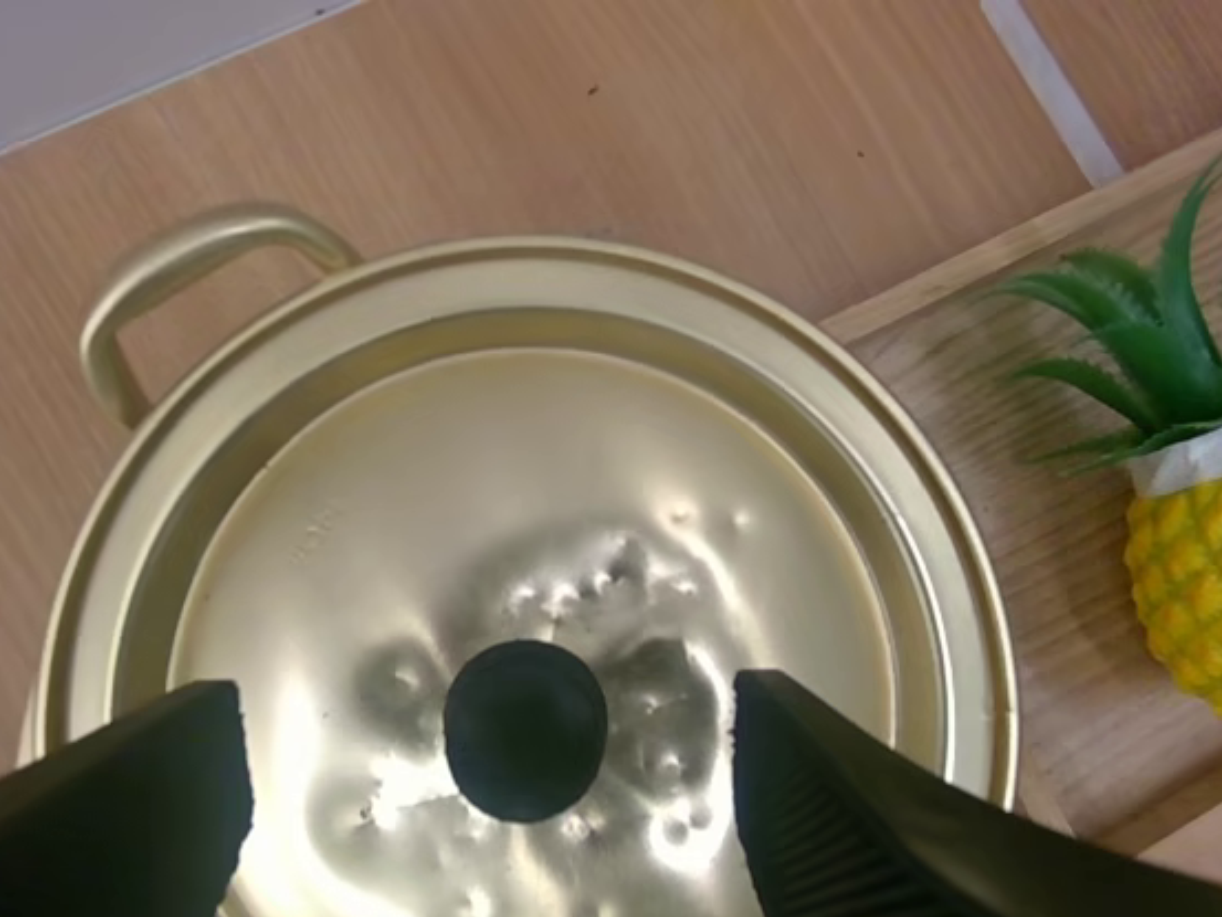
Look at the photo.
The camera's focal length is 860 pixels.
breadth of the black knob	3 cm
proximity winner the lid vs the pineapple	The lid
